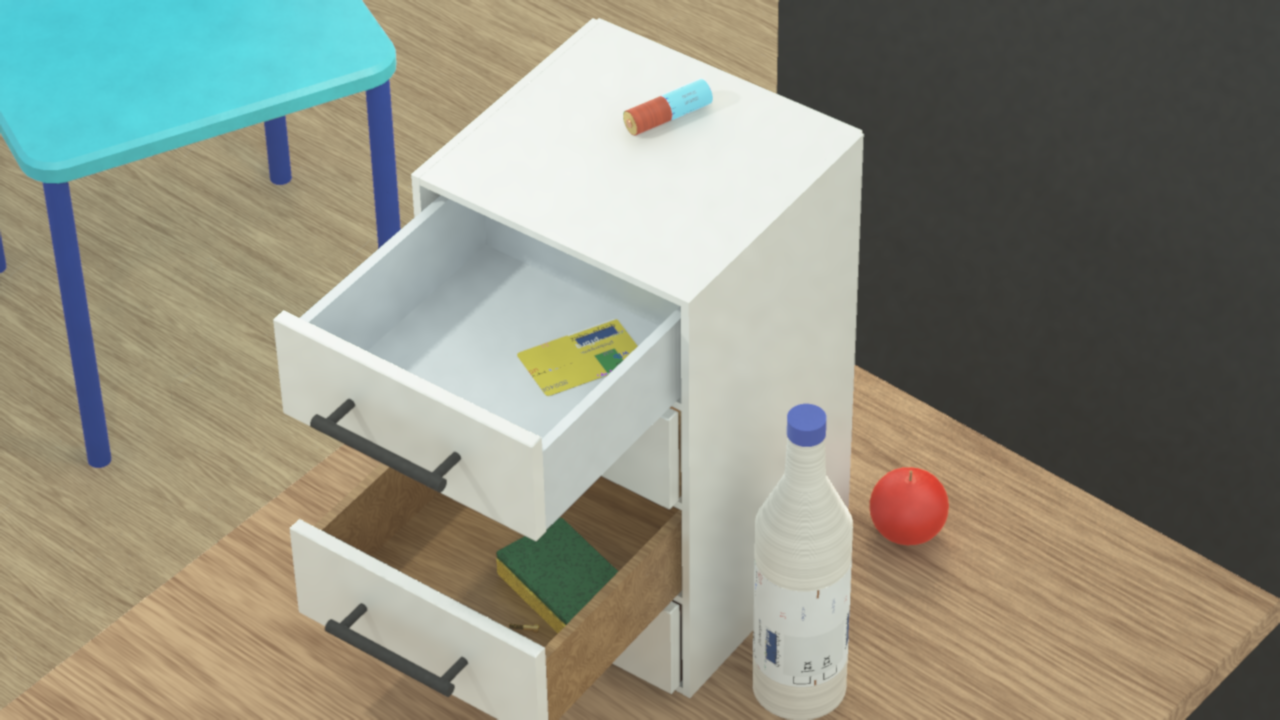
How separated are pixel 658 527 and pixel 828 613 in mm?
166

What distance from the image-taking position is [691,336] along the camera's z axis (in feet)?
8.696

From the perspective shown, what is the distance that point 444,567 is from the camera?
2867 millimetres

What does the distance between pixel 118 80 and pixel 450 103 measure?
77.1 cm

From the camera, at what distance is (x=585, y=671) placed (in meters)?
2.759

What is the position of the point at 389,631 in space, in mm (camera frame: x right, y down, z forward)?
(-192, 209, 2771)

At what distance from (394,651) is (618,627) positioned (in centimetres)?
17.4

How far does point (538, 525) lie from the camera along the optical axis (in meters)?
2.587

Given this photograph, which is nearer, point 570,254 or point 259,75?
point 570,254

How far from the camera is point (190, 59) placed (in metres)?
4.019

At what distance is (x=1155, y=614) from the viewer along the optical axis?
297.9cm

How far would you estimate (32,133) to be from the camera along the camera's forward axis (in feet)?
12.882

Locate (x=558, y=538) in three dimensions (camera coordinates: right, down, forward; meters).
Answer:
(-0.064, 0.141, 2.854)

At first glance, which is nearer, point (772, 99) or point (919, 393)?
point (772, 99)

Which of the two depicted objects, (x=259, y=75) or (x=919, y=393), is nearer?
(x=919, y=393)

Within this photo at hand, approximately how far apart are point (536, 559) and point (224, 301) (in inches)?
64.84

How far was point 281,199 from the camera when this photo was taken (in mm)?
4551
